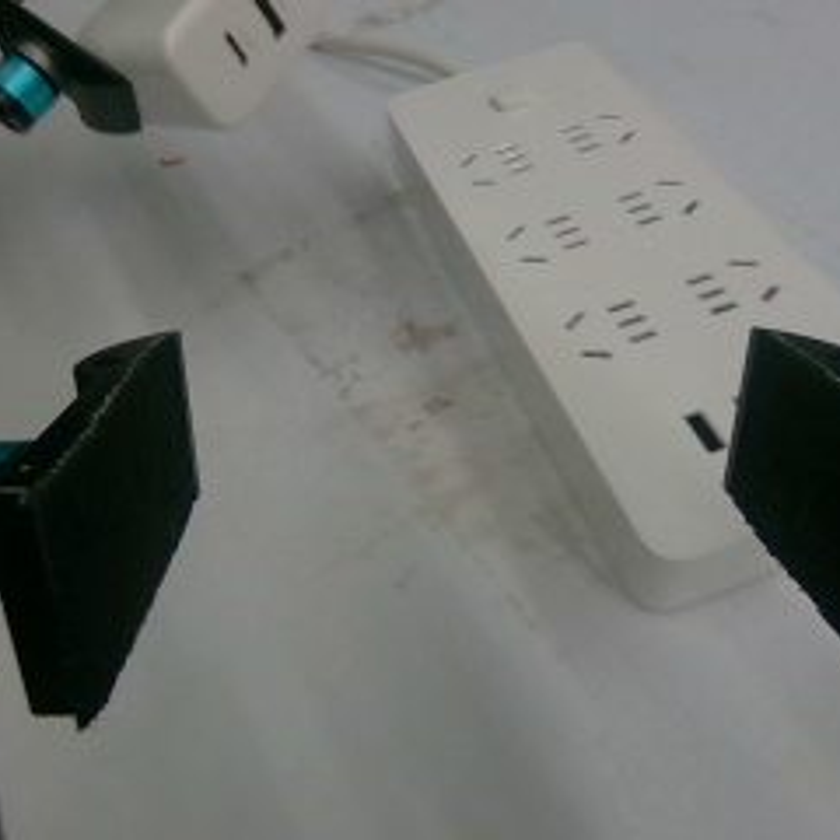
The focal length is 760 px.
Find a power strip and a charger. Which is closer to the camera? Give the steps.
Power strip: at (621, 264), depth ≈ 22.8 cm
Charger: at (204, 54), depth ≈ 18.6 cm
Comparison: 18.6 < 22.8
Closer: charger
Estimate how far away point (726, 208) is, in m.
0.24
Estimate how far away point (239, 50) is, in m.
0.19
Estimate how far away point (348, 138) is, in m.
0.34
